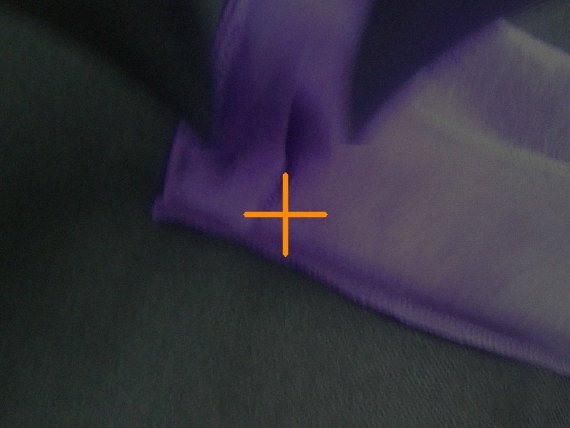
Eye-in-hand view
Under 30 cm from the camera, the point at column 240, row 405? yes
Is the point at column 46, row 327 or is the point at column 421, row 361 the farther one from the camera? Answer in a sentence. It would be the point at column 421, row 361.
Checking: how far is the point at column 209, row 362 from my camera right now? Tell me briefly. Roughly 16.2 cm from the viewpoint.
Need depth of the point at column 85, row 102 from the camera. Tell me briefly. Depth: 16.3 cm.
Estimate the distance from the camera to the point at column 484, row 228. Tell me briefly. Estimated at 18.7 cm.
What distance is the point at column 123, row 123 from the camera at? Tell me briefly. 16.5 cm.
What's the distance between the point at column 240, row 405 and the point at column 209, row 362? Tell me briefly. Somewhere around 1.6 cm.
